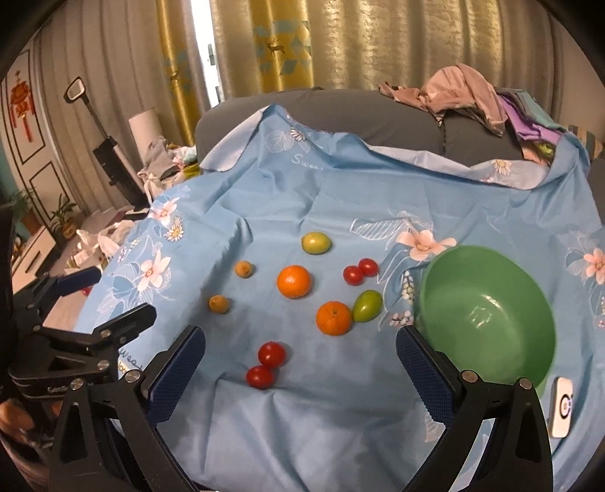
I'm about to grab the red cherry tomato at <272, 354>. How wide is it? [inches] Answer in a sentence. To grasp the red cherry tomato at <272, 354>, the gripper must open about 1.2 in.
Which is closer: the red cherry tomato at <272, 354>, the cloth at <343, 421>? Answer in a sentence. Comparing the red cherry tomato at <272, 354> with the cloth at <343, 421>, the nearer to the camera is the cloth.
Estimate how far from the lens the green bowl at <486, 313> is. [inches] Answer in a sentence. The distance from the camera to the green bowl at <486, 313> is 9.8 in.
